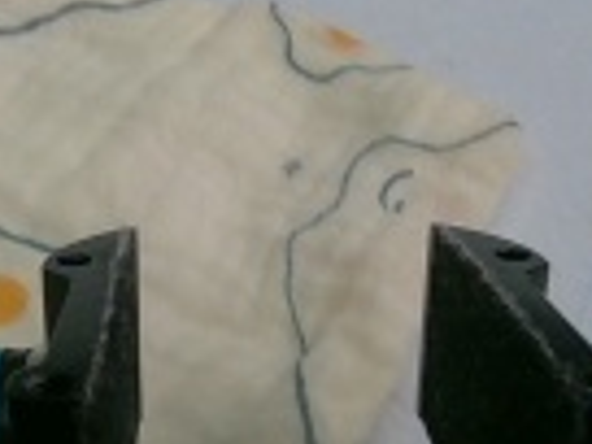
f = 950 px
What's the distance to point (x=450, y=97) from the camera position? Around 7.2 in
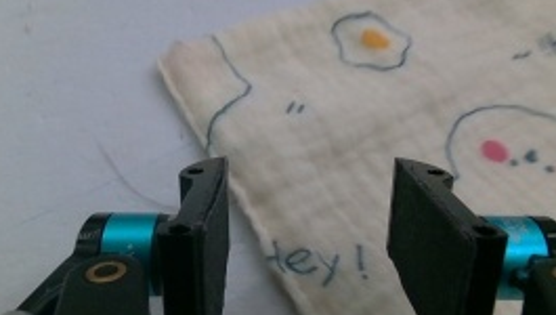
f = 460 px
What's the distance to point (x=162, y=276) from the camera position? Around 2.9 in
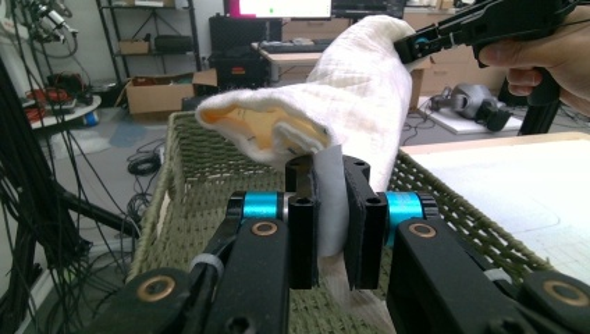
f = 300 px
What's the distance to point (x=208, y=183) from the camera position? Around 19.0 in
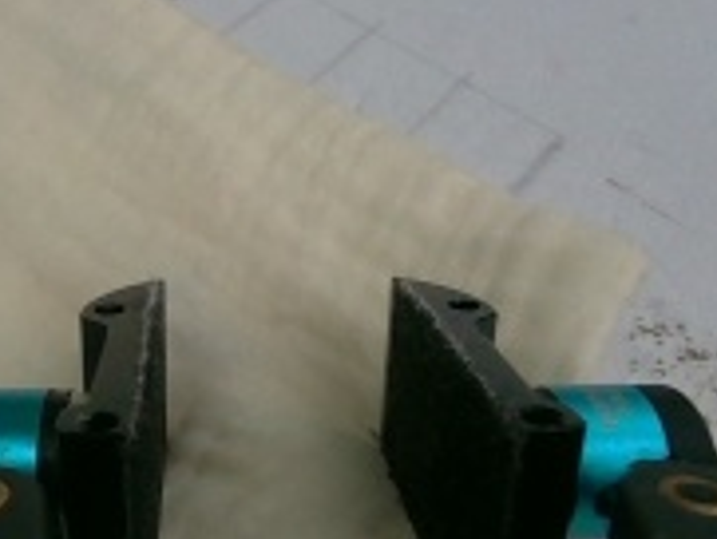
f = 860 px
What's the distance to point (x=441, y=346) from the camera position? Around 3.4 in
